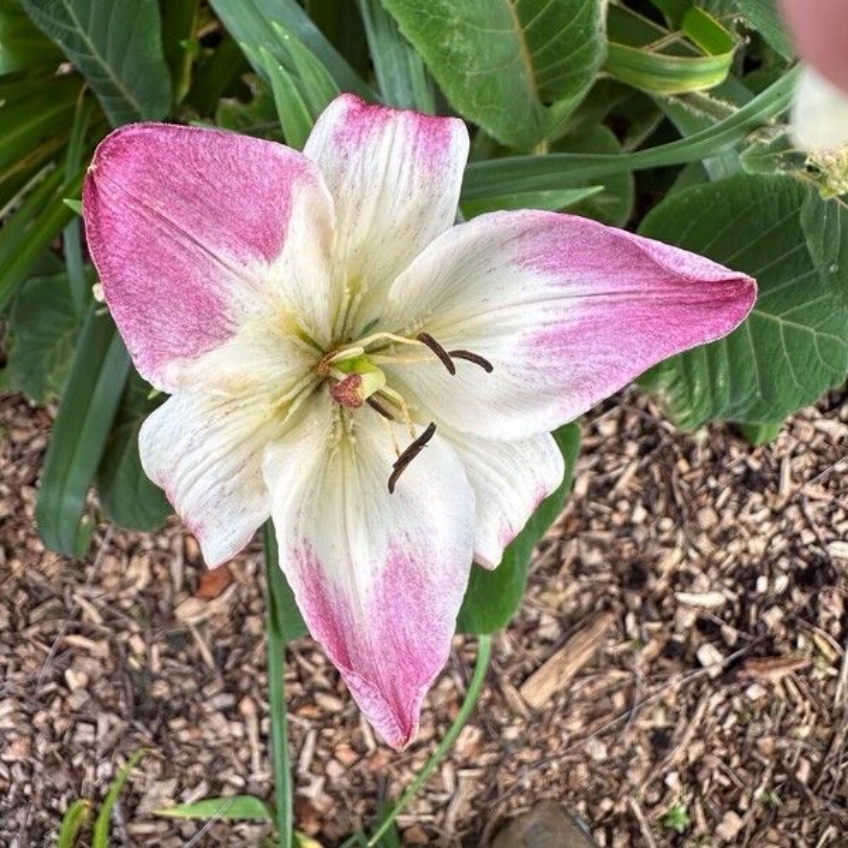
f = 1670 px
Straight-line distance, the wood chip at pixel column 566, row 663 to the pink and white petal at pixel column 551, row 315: 37.8 centimetres.
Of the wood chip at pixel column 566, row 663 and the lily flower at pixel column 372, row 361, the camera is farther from the wood chip.
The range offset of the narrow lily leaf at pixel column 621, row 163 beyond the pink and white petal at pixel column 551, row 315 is 9.9 centimetres.
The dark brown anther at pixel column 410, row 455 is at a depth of 37.9 centimetres.
